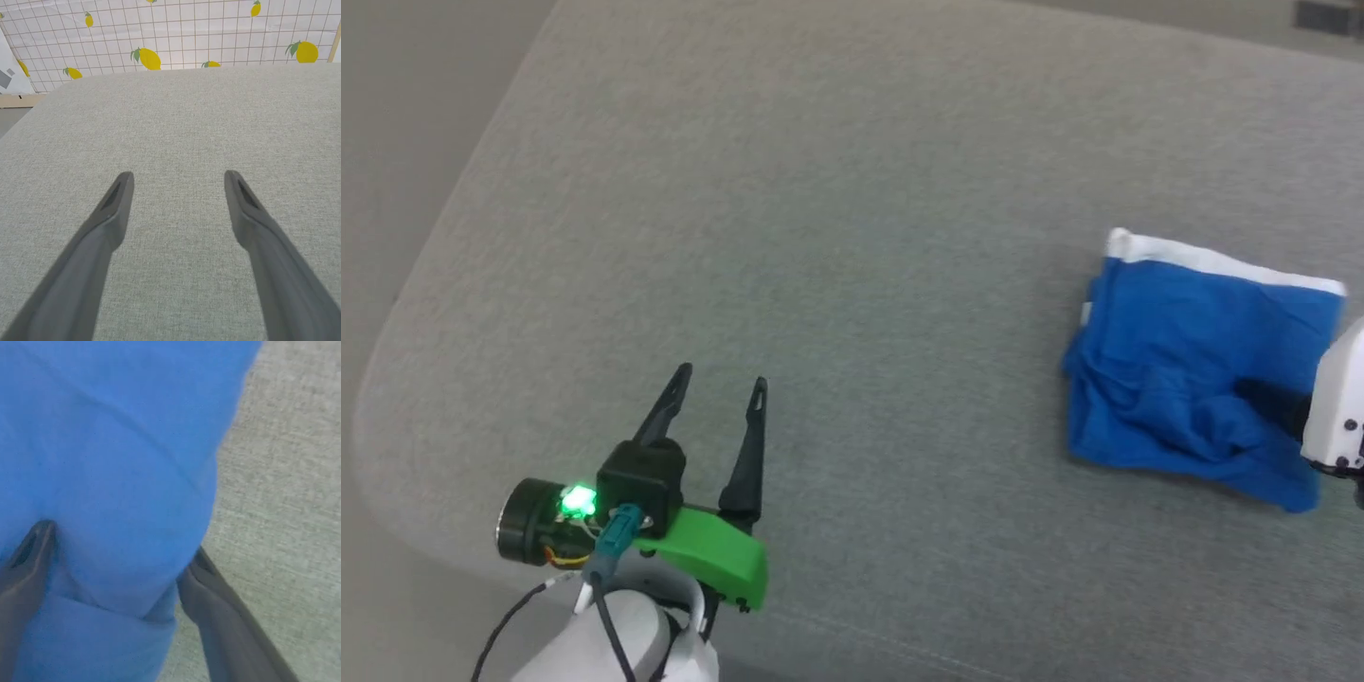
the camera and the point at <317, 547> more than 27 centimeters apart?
No.
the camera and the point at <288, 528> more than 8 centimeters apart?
Yes.
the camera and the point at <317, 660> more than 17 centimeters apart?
No.
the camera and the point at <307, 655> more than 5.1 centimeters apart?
Yes.
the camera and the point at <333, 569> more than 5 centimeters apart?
Yes.
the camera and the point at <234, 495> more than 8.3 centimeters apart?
Yes.
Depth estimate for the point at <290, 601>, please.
11.1 centimeters.
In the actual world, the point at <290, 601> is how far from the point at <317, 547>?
2.0 centimeters.
